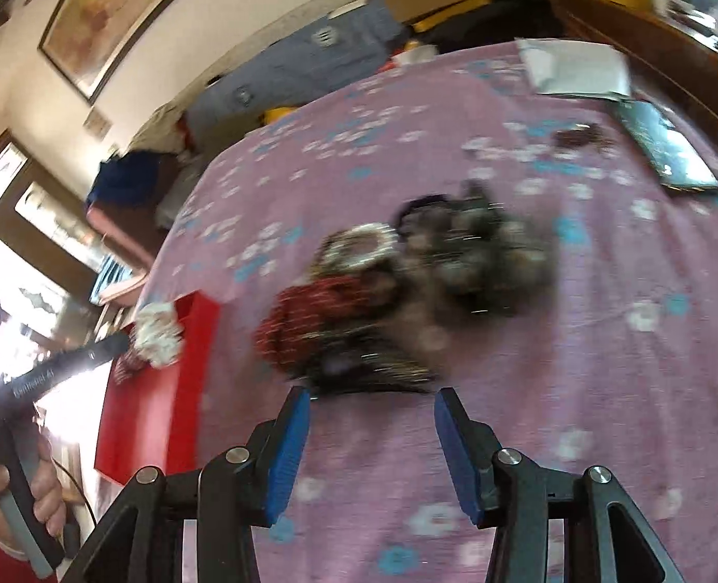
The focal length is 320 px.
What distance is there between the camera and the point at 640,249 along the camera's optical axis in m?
0.163

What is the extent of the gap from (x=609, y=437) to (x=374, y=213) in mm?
271

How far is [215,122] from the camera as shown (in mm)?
1578

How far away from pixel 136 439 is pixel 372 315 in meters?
0.357

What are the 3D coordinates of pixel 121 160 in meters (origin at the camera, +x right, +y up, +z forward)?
(-1.373, 0.777, 1.346)

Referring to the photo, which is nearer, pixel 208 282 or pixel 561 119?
pixel 561 119

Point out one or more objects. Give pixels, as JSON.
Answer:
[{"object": "red box", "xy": [169, 384]}]

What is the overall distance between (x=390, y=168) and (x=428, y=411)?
0.847 feet

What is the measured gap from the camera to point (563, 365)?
15.9cm

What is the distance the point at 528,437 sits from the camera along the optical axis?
149mm

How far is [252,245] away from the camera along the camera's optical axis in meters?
0.381

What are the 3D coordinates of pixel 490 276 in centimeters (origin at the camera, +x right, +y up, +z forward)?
(7.5, 0.9, 17.2)

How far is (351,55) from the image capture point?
1187 mm

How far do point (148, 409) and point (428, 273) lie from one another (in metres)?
0.376

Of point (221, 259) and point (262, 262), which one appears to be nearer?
point (262, 262)

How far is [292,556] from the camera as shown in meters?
0.166

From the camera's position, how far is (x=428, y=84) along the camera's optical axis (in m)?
0.410

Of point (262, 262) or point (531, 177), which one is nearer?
point (531, 177)
